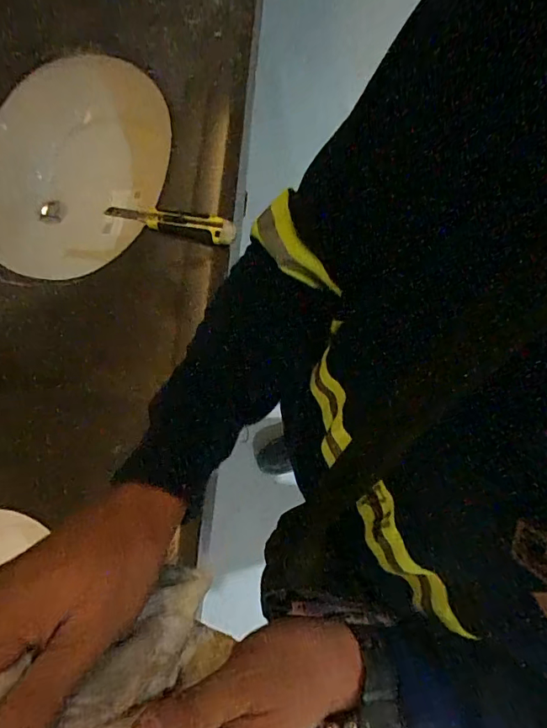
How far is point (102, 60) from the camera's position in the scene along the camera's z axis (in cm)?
86.9

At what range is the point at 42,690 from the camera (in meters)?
0.22

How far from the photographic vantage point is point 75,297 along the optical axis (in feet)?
2.51

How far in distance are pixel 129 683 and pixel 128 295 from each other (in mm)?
634

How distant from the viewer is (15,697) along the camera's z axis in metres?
0.21

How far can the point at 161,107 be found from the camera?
102.4cm

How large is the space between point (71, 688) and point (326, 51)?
3.142 ft

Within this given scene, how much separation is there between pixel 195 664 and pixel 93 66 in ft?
3.24

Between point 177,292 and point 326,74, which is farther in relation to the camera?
point 326,74

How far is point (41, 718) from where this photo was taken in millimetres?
212

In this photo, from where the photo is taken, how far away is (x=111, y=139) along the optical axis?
1.06 metres

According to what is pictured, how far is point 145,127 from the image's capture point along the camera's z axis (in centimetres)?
107.5

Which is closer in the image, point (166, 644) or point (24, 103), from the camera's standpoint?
point (166, 644)

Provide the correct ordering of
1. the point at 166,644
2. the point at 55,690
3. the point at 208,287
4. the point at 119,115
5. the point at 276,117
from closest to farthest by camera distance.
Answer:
the point at 55,690 → the point at 166,644 → the point at 208,287 → the point at 276,117 → the point at 119,115

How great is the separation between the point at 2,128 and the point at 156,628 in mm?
943

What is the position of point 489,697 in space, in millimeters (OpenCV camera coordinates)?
(132, 203, 290)

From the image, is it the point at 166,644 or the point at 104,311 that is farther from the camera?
the point at 104,311

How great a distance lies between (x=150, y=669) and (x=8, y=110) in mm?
989

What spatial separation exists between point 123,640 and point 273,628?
8.3 centimetres

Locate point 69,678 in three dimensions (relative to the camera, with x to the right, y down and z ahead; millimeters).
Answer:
(-97, 151, 227)

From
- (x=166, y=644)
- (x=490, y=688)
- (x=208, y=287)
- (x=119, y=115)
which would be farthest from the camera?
(x=119, y=115)

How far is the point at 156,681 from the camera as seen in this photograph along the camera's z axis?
24.3cm

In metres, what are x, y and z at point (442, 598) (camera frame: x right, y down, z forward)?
(0.108, 0.151, 0.305)
